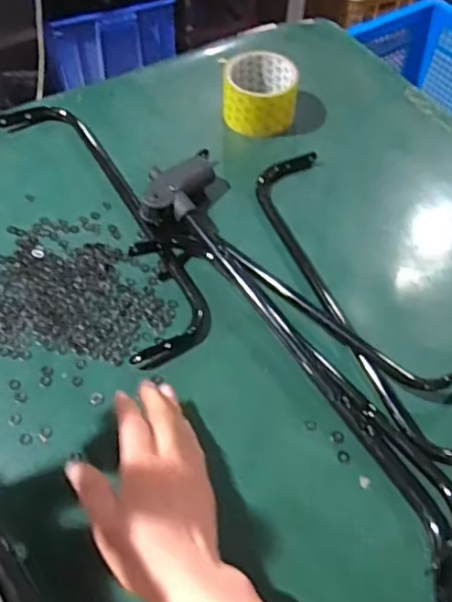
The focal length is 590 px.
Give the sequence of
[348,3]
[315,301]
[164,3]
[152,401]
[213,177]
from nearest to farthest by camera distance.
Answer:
[152,401]
[315,301]
[213,177]
[164,3]
[348,3]

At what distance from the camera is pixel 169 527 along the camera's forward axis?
0.387 meters

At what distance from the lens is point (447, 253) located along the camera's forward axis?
24.46 inches

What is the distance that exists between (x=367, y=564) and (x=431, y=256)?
0.321 meters

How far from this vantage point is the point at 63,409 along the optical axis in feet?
1.657

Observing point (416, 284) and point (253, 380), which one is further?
point (416, 284)

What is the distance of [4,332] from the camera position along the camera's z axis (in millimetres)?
541

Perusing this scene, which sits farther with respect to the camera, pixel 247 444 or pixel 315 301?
pixel 315 301

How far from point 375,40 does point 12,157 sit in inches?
40.78

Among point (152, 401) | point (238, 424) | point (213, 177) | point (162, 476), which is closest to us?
point (162, 476)

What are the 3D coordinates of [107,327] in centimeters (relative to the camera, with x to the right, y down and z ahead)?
(-11.0, 2.4, 54.8)

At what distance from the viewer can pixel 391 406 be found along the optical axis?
0.510 m

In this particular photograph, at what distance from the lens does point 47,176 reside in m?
0.646

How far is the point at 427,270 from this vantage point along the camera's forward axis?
0.615 meters

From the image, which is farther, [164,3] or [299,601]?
[164,3]

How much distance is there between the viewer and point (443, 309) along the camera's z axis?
0.585 m

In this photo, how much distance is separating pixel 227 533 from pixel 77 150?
443 millimetres

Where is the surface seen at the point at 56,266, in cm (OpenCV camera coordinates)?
(-16.7, -3.4, 58.2)

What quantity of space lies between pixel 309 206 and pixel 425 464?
0.301 m

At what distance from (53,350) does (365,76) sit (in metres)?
0.519

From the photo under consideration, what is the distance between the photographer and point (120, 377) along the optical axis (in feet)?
1.715

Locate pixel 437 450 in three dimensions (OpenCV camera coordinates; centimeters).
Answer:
(17.3, 12.3, 48.8)

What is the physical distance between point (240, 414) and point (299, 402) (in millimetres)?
52
